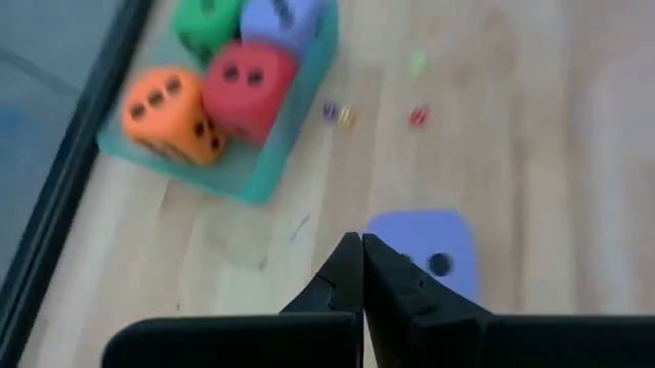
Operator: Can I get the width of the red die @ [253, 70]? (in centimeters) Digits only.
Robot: 7.5
